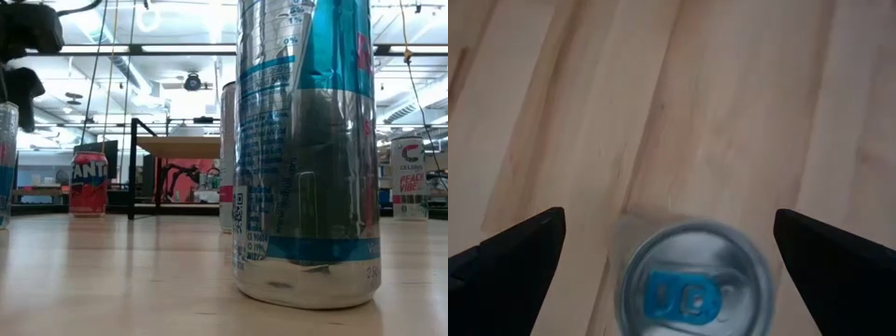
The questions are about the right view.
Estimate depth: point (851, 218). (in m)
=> About 0.272 m
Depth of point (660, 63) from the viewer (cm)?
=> About 24.5 cm
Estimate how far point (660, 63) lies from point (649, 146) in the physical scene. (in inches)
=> About 2.7 in
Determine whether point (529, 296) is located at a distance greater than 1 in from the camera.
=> Yes
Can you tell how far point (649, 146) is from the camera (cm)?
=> About 23.6 cm
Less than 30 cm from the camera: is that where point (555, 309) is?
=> Yes
